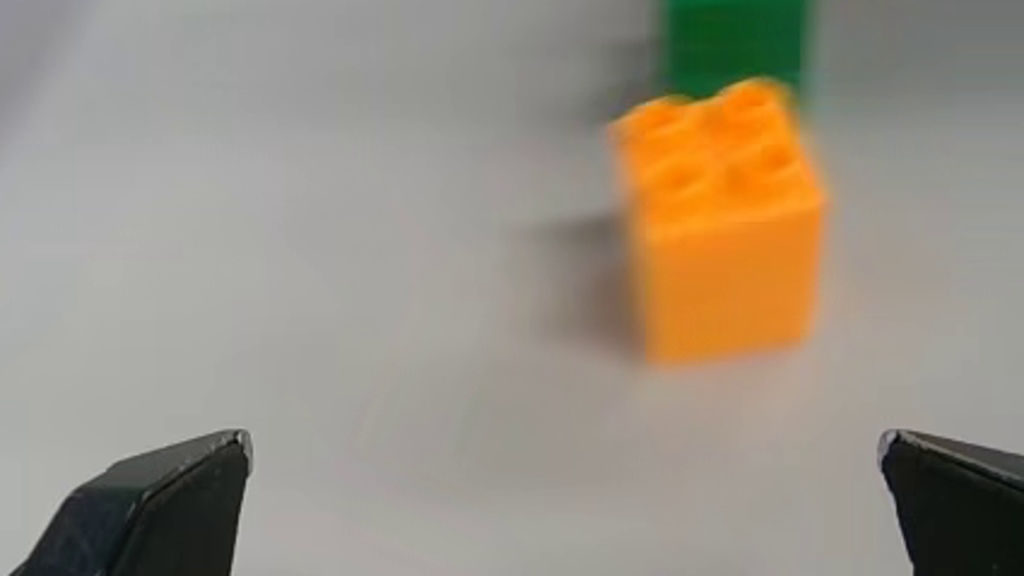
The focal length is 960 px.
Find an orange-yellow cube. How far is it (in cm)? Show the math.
Position in the image: (724, 191)
Endpoints: (708, 98), (744, 351)
Span in the image = sqrt((744 - 708)**2 + (351 - 98)**2) = 256 px
Actual span ~ 4.7 cm
Distance = focal length * actual span / span in the image = 960 * 4.7 / 256 = 17.6 cm
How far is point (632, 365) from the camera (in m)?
0.18
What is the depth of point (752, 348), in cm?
18.0
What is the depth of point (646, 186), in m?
0.17
